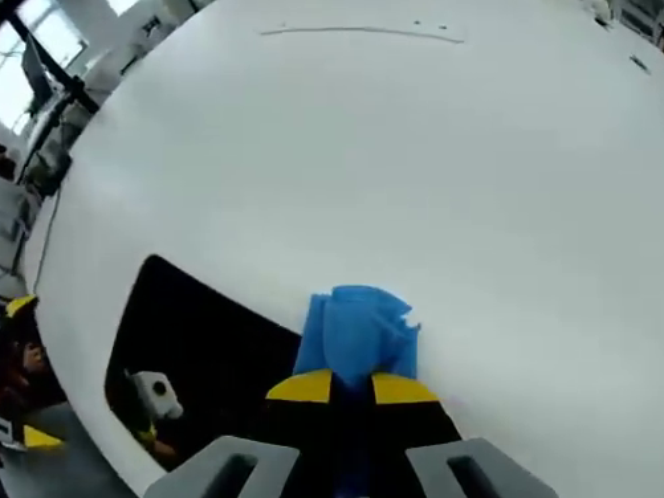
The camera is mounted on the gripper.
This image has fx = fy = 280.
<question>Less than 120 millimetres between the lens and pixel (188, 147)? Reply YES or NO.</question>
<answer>NO</answer>
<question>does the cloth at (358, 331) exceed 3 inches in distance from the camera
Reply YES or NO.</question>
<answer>YES</answer>
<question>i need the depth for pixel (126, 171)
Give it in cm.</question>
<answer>27.6 centimetres</answer>
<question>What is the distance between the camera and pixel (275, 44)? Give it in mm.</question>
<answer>299 millimetres</answer>
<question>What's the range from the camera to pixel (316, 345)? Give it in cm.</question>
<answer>12.3 centimetres</answer>
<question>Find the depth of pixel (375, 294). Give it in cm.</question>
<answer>12.2 centimetres</answer>
